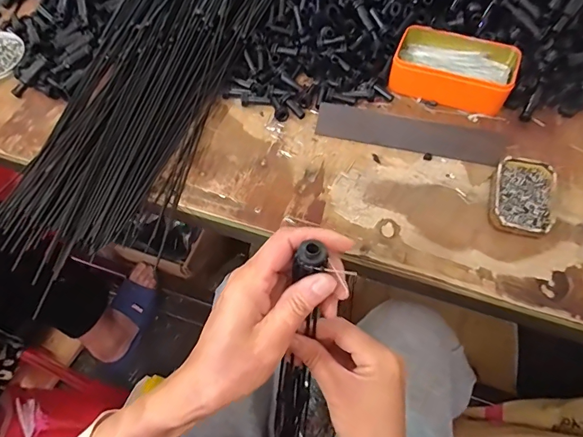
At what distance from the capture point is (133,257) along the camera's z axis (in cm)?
103.5

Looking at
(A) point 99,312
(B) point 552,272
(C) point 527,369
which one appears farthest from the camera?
(C) point 527,369

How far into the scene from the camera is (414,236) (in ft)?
1.45

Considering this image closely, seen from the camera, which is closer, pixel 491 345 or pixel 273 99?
pixel 273 99

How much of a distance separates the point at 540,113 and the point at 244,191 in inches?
14.90

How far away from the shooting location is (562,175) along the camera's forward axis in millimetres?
460

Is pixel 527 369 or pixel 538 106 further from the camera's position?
pixel 527 369

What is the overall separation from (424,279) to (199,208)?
0.26 metres

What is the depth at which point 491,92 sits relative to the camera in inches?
19.08

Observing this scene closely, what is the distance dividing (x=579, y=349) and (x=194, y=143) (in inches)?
39.42

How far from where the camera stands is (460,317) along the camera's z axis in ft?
3.51

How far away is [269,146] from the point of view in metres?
0.50

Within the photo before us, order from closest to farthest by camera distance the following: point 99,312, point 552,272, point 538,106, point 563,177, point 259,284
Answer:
1. point 259,284
2. point 552,272
3. point 563,177
4. point 538,106
5. point 99,312

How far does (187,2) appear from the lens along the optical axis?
21.58 inches

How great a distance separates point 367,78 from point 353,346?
360mm

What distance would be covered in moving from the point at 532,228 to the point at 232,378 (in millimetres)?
338

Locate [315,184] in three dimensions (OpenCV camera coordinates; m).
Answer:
(0.029, -0.040, 0.475)

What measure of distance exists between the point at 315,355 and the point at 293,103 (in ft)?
1.09

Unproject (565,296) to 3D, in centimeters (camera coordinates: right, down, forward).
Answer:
(26.7, 7.6, 39.5)

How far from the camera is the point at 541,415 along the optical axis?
0.81m

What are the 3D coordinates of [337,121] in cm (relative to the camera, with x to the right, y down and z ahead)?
(5.7, -12.0, 50.2)

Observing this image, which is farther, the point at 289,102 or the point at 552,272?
the point at 289,102

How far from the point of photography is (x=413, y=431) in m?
0.42
